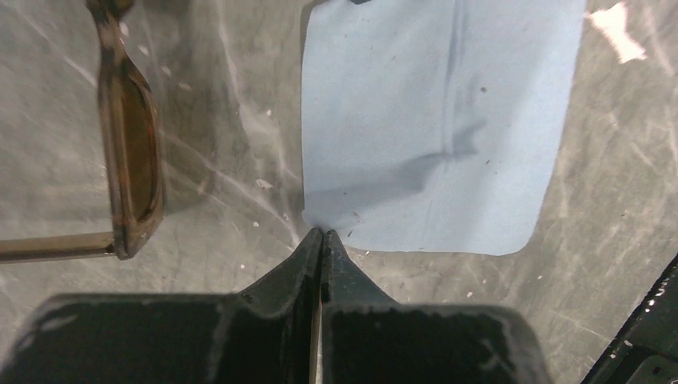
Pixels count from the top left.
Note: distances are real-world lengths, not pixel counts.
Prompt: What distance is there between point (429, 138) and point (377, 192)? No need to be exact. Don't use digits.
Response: Thirty-six millimetres

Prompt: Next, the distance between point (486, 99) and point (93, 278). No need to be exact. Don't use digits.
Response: Two hundred three millimetres

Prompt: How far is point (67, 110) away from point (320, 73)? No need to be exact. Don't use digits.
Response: One hundred four millimetres

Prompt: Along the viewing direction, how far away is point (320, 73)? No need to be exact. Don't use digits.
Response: One hundred forty-nine millimetres

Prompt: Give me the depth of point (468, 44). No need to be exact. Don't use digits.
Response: One hundred fifty-six millimetres

